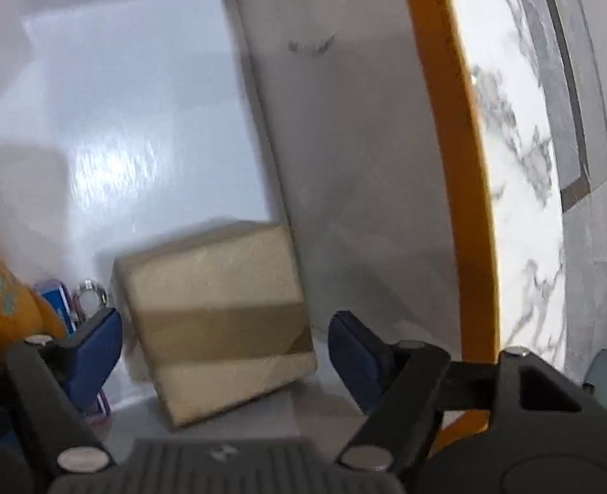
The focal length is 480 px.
<question>What's the distance from my viewpoint to pixel (49, 407)?</question>
<answer>approximately 0.06 m</answer>
<question>What's the distance from my viewpoint to pixel (573, 317)?</question>
<answer>approximately 1.52 m</answer>
<question>What's the distance from my viewpoint to pixel (518, 367)?</question>
<answer>approximately 0.08 m</answer>
<question>What's the distance from my viewpoint to pixel (586, 125)?</question>
<answer>approximately 1.30 m</answer>
<question>What's the distance from my viewpoint to pixel (581, 277)?</question>
<answer>approximately 1.47 m</answer>
<question>What's the distance from my viewpoint to pixel (40, 382)?</question>
<answer>approximately 0.07 m</answer>
